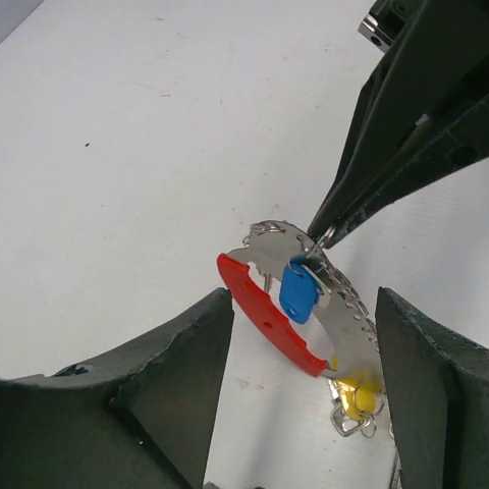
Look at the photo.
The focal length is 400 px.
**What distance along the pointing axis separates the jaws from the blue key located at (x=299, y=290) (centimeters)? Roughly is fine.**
4 cm

